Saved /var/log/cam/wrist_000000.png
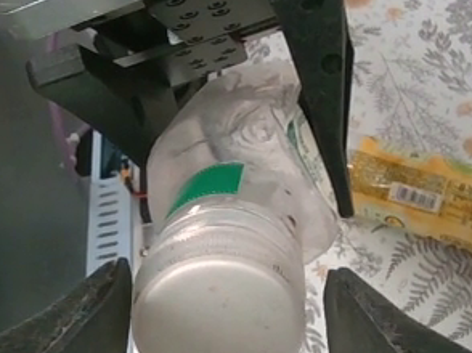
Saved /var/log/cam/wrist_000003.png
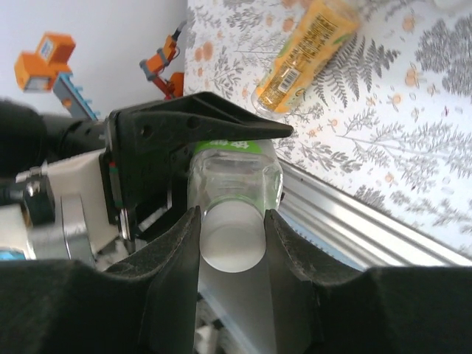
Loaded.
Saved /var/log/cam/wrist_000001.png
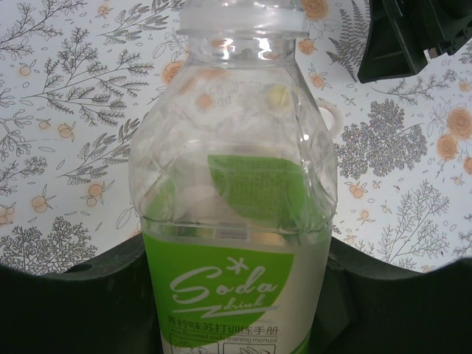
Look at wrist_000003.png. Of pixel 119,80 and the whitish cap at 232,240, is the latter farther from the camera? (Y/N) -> N
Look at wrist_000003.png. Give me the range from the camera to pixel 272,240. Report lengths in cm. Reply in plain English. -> Pixel 272,240 lies at roughly 11.6 cm from the camera.
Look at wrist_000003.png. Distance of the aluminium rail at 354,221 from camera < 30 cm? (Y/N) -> N
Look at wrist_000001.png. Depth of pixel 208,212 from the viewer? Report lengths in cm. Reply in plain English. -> The range from the camera to pixel 208,212 is 7.4 cm.
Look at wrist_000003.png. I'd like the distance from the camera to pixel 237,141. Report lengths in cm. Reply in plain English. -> The estimated depth of pixel 237,141 from the camera is 19.5 cm.
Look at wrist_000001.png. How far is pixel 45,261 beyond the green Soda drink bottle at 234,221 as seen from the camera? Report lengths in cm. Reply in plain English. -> Seen from the camera, pixel 45,261 lies further off than the green Soda drink bottle at 234,221 by about 17.4 cm.
